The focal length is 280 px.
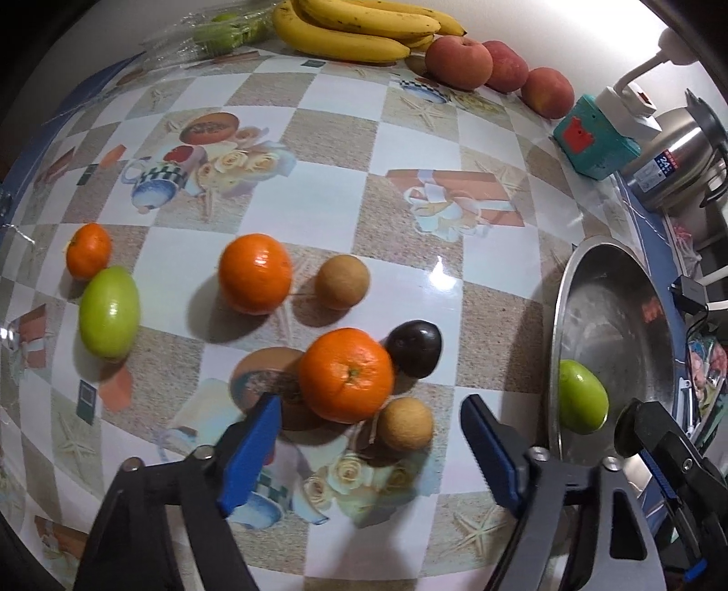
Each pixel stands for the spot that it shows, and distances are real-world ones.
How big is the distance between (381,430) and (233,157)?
0.191 m

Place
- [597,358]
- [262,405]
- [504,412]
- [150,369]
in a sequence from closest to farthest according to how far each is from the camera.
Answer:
1. [262,405]
2. [150,369]
3. [504,412]
4. [597,358]

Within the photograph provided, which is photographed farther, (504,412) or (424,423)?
(504,412)

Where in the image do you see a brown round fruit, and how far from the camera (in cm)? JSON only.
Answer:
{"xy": [406, 423], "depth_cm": 11.6}

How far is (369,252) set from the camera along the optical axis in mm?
151

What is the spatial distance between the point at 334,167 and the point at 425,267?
8.8cm

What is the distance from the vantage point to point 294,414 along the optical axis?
0.414 ft

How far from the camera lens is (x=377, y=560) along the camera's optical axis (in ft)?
0.370

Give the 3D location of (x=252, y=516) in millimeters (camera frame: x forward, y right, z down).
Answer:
(109, -60, 101)

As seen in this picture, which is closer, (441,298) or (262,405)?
(262,405)

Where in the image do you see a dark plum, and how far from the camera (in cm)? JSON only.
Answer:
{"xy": [416, 347], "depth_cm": 12.5}

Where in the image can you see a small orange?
(89,249)

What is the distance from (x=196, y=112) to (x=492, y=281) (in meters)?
0.273

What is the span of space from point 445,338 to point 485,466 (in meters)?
0.078

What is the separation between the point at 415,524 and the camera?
0.122m

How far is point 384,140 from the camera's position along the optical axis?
173mm

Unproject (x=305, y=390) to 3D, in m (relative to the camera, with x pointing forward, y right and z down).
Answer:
(0.107, -0.025, 0.028)

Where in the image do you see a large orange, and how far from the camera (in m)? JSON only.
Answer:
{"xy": [346, 375], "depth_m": 0.102}

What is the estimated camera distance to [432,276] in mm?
155

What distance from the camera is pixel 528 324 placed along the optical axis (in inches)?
6.33

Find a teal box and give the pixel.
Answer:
(596,141)

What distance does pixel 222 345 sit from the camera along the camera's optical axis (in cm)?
12.7

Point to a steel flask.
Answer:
(672, 159)
